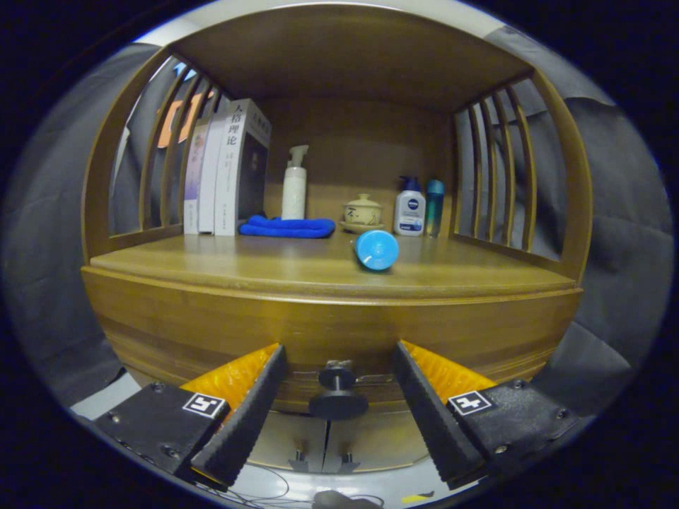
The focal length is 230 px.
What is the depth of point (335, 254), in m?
0.224
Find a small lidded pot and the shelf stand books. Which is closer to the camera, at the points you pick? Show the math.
Small lidded pot: at (363, 211), depth ~ 39.8 cm
Shelf stand books: at (230, 169), depth ~ 28.6 cm
Depths: 28.6 < 39.8
Closer to the camera: shelf stand books
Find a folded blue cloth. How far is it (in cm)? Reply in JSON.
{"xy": [287, 226], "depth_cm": 34.1}
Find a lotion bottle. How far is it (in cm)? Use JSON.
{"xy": [409, 208], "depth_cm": 43.2}
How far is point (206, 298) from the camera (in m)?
0.126
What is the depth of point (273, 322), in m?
0.131
